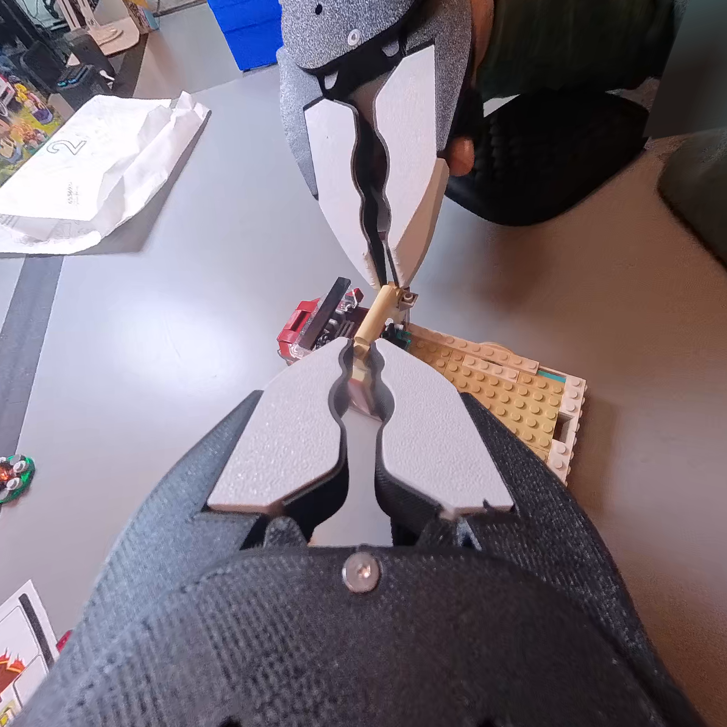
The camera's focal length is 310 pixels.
estimated depth of the white paper bag at (90,169) ... 0.323 meters.
estimated depth of point (85,597) ... 0.177 meters.
estimated depth of point (74,355) ... 0.260 meters.
estimated depth of point (597,418) ... 0.181 meters.
estimated depth of point (417,239) ... 0.142 meters.
estimated depth of point (89,372) ... 0.250 meters.
3D dist point (725,711) to the white paper bag at (90,169) ... 0.593 meters.
